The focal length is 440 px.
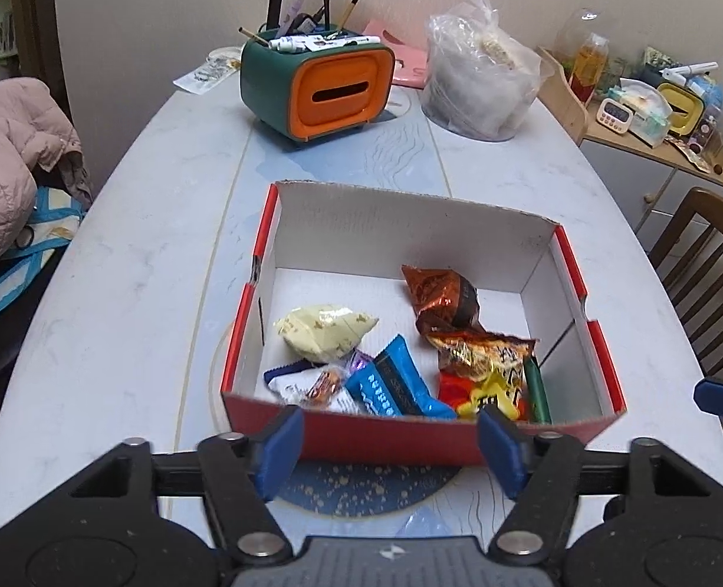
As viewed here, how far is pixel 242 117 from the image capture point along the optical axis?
65.5 cm

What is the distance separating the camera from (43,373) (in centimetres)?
33.3

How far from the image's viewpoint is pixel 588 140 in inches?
30.55

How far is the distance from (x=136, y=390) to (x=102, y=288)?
0.13 meters

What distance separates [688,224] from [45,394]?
123.8 cm

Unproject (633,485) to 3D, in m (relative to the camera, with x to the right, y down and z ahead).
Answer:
(0.050, 0.036, 0.065)

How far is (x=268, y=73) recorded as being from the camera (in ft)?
1.73

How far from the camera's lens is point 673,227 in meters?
0.87

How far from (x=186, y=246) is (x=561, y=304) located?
0.39 metres

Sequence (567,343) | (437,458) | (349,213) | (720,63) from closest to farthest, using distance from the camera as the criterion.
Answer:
(437,458) < (567,343) < (349,213) < (720,63)

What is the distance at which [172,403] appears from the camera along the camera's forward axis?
0.34 metres

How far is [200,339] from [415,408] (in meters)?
0.20

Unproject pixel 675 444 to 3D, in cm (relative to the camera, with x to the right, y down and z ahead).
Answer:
(33.6, 16.1, 36.7)

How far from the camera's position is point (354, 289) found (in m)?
0.45

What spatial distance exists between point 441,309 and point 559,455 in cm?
29.1

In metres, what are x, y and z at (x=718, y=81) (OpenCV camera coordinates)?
(1.042, -0.650, 0.872)

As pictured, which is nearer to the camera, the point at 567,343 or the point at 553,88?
the point at 567,343

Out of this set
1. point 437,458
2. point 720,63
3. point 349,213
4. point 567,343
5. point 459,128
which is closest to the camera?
point 437,458

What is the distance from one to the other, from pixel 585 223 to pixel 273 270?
0.46 meters

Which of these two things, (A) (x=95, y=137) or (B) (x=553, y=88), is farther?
(A) (x=95, y=137)

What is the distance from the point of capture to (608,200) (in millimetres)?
656

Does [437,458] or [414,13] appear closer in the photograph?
[437,458]

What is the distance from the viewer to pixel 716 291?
0.82m
